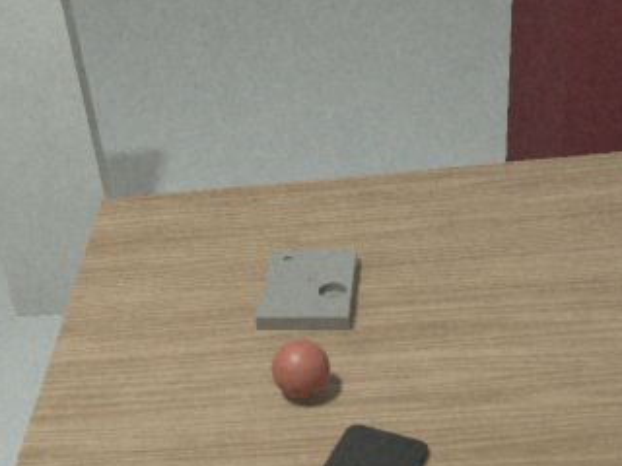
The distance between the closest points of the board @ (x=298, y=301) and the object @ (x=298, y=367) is 6.9 cm.
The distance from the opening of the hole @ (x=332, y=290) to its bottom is 1.0 cm.
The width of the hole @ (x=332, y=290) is 3.0 cm.
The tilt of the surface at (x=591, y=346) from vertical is 90 deg.
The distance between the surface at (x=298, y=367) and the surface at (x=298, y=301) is 14.7 cm.
